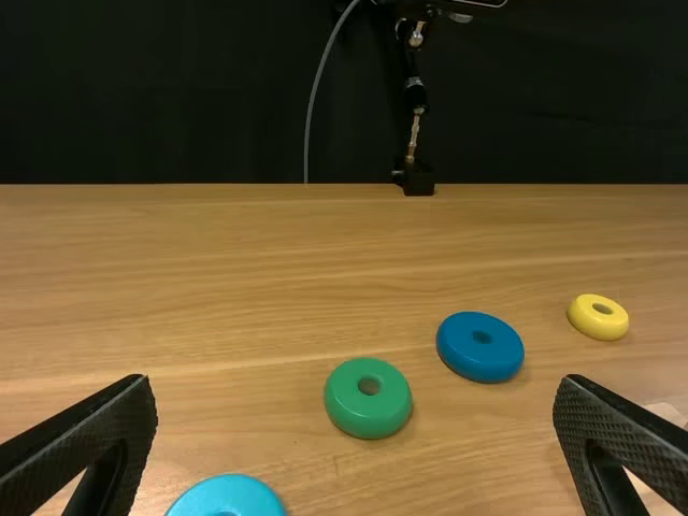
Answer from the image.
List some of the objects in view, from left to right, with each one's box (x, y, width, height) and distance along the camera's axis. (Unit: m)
- green ring: [325, 358, 88, 81], 0.253 m
- dark blue ring: [436, 312, 89, 71], 0.316 m
- yellow ring: [568, 293, 61, 48], 0.363 m

